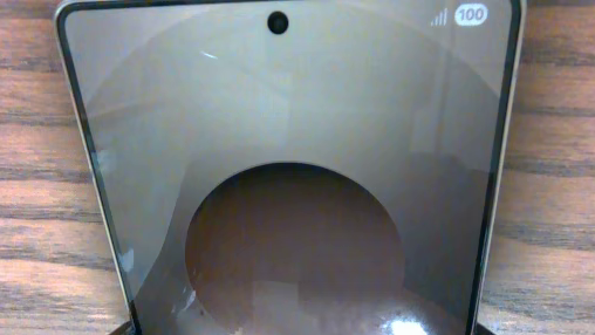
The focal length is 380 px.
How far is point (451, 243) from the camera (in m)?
0.076
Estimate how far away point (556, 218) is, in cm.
8.4
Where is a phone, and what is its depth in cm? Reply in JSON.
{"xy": [294, 122], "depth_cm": 6.8}
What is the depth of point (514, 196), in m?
0.082
